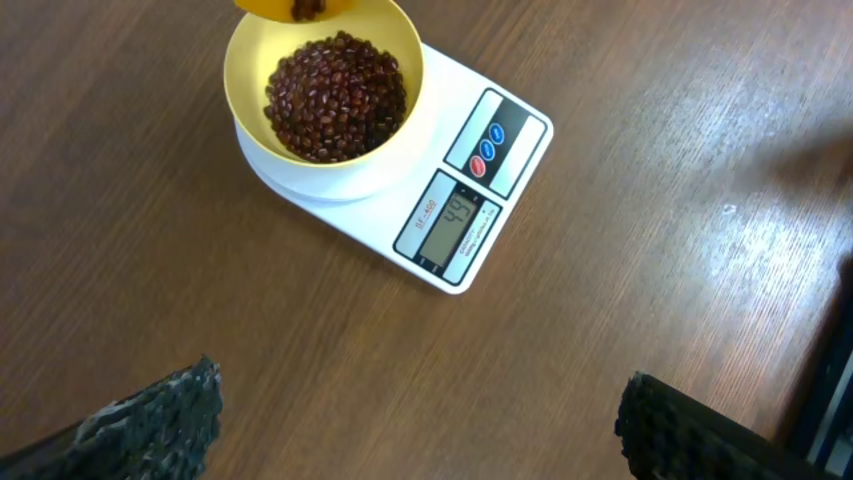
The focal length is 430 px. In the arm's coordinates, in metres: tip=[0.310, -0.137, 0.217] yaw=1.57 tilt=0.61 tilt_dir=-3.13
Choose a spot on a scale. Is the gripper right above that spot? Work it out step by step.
Scale: at (421, 202)
Going straight down, the gripper lands at: (429, 332)
Gap right in the image ≈ -0.005 m
Gap up in the image ≈ 0.093 m
Image right, in the arm's axes = (cos(yaw), sin(yaw)) = (cos(1.57), sin(1.57)) = (0.001, 1.000)
Image up, in the arm's axes = (-sin(yaw), cos(yaw)) = (-1.000, 0.001)
Move = gap right × image right + gap up × image up = -0.005 × (0.001, 1.000) + 0.093 × (-1.000, 0.001) = (-0.093, -0.005) m
Target = tip + move = (0.310, -0.137) + (-0.093, -0.005) = (0.217, -0.142) m
Length of the move = √((-0.093)² + (-0.005)²) = 0.093 m
Lined up (within 0.02 m)? 0.093 ≥ 0.02, so no
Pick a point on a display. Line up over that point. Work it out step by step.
Display: at (460, 208)
Going straight down, the gripper lands at: (429, 332)
Gap right in the image ≈ 0.022 m
Gap up in the image ≈ 0.089 m
Image right, in the arm's axes = (cos(yaw), sin(yaw)) = (cos(1.57), sin(1.57)) = (0.001, 1.000)
Image up, in the arm's axes = (-sin(yaw), cos(yaw)) = (-1.000, 0.001)
Move = gap right × image right + gap up × image up = 0.022 × (0.001, 1.000) + 0.089 × (-1.000, 0.001) = (-0.089, 0.022) m
Target = tip + move = (0.310, -0.137) + (-0.089, 0.022) = (0.221, -0.115) m
Length of the move = √((-0.089)² + 0.022²) = 0.092 m
Lined up already (within 0.02 m)? 0.092 ≥ 0.02, so no
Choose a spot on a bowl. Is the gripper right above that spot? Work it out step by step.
Bowl: at (268, 40)
Going straight down, the gripper lands at: (429, 332)
Gap right in the image ≈ -0.105 m
Gap up in the image ≈ 0.189 m
Image right, in the arm's axes = (cos(yaw), sin(yaw)) = (cos(1.57), sin(1.57)) = (0.001, 1.000)
Image up, in the arm's axes = (-sin(yaw), cos(yaw)) = (-1.000, 0.001)
Move = gap right × image right + gap up × image up = -0.105 × (0.001, 1.000) + 0.189 × (-1.000, 0.001) = (-0.189, -0.105) m
Target = tip + move = (0.310, -0.137) + (-0.189, -0.105) = (0.121, -0.242) m
Length of the move = √((-0.189)² + (-0.105)²) = 0.216 m
Lined up (within 0.02 m)? 0.216 ≥ 0.02, so no
